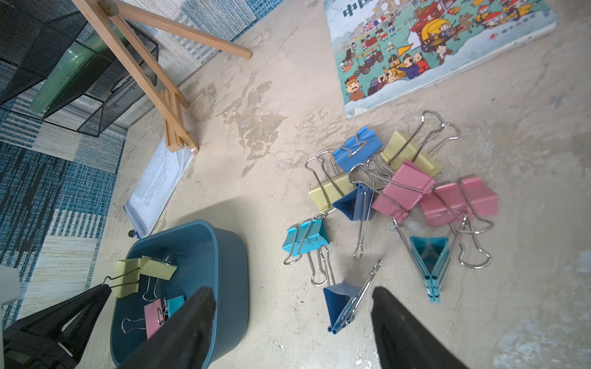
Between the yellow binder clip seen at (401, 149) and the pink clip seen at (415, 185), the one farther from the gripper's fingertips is the yellow binder clip.
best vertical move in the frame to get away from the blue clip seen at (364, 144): down
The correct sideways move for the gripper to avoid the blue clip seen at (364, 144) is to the left.
